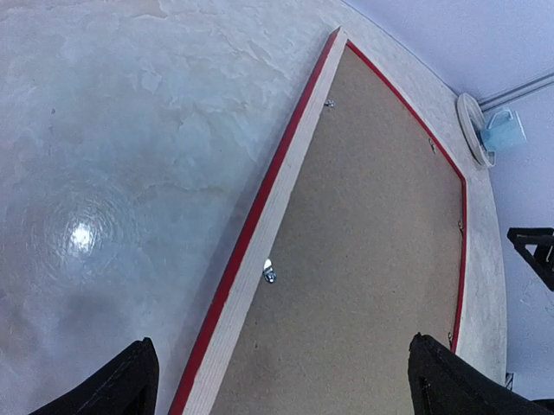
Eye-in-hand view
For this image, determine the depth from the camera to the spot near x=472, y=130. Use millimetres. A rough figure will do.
543 millimeters
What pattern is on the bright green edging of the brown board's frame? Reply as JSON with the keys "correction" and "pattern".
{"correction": "The edging is red, not bright green.", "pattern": "none, it looks plain"}
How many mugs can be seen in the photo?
There is one mug.
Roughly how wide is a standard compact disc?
About 12 centimetres
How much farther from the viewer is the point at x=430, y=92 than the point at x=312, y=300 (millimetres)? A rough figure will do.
290 millimeters
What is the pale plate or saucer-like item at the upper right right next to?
It is next to a pale blue mug.
